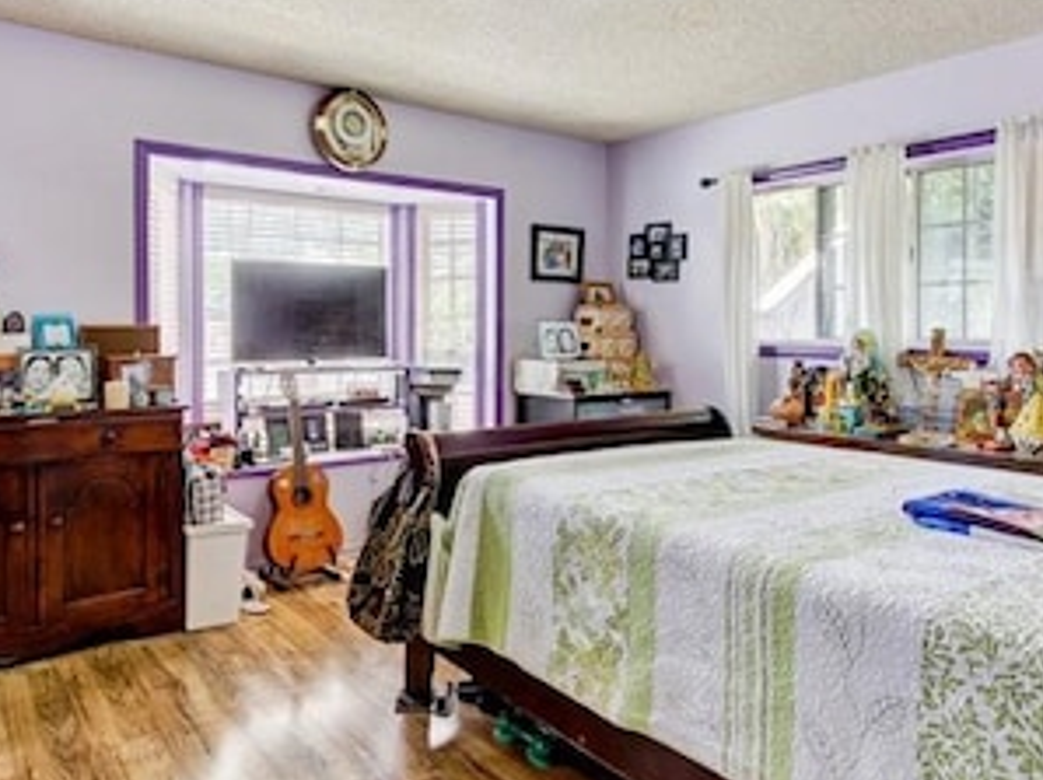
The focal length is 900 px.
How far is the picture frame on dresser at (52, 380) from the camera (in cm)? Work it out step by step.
Endpoints: (18, 380), (95, 380)
Real span ≈ 27.6 cm
Apparent span = 95 - 18 = 77 px
Distance from the camera = focal length × real span / apparent span = 900 × 27.6 / 77 = 322.6 cm
